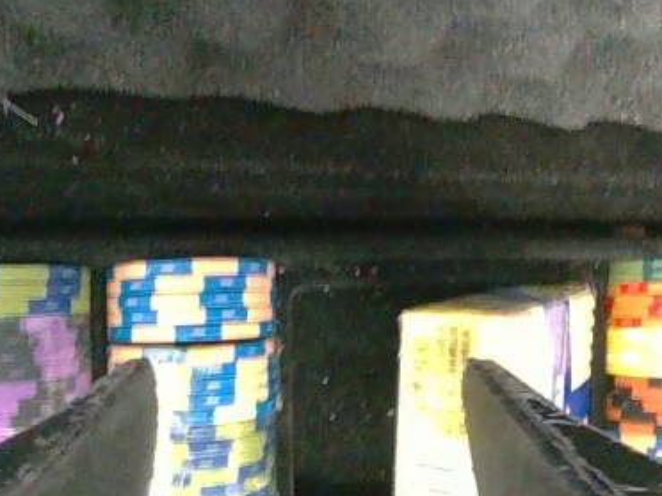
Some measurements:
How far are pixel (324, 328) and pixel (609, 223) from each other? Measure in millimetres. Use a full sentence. The distance from pixel (324, 328) to pixel (609, 223) is 85 mm.
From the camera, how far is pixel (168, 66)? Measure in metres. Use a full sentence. Measured from the camera, pixel (168, 66) is 0.159 m away.
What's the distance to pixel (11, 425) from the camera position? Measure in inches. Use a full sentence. In this image, the depth of pixel (11, 425) is roughly 5.9 in.
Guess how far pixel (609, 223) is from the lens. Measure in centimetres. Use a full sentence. Looking through the camera, pixel (609, 223) is about 21.6 cm away.
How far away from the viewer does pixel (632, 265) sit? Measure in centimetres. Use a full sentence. From the viewpoint of this photo, pixel (632, 265) is 22.1 cm away.
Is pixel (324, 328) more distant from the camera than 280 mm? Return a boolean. False
